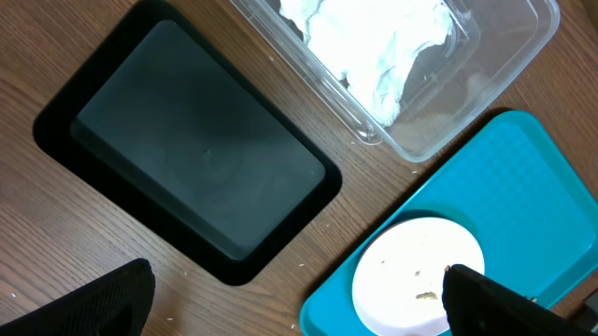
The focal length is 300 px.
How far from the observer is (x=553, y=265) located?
458mm

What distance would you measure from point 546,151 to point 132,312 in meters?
0.501

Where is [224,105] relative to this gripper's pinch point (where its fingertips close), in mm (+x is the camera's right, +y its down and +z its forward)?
(-84, -105, 242)

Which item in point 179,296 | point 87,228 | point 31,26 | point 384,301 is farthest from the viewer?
point 384,301

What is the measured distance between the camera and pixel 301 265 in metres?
0.399

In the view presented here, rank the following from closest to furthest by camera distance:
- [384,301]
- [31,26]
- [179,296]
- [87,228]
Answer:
[31,26]
[87,228]
[179,296]
[384,301]

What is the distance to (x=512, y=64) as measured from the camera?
0.270 meters

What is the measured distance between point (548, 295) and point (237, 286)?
18.61 inches

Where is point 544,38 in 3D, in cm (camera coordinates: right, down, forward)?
(21.6, -11.6, 26.7)

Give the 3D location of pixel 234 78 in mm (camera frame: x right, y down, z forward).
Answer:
(-73, -99, 332)

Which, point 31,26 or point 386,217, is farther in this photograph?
point 386,217

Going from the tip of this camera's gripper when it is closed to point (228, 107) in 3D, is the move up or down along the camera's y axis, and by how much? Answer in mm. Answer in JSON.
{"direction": "up", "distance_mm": 102}

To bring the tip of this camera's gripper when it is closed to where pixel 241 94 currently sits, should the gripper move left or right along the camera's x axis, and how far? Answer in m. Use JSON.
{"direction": "left", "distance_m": 0.065}

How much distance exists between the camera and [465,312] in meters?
0.083

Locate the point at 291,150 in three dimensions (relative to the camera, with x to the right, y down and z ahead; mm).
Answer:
(-11, -22, 360)

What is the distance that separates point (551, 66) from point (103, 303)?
0.511 meters

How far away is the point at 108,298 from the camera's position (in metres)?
0.073

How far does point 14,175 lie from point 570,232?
28.59 inches

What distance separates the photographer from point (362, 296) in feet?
1.345

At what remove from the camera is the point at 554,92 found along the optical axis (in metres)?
0.394

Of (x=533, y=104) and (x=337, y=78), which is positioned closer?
(x=337, y=78)

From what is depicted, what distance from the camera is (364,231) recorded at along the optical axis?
0.400 metres

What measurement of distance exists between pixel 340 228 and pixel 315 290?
0.091 metres

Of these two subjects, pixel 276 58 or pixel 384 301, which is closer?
pixel 276 58

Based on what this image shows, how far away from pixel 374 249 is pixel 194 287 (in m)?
0.235

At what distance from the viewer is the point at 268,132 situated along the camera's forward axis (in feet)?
1.152

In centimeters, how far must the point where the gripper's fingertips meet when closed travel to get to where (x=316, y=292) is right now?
33.4
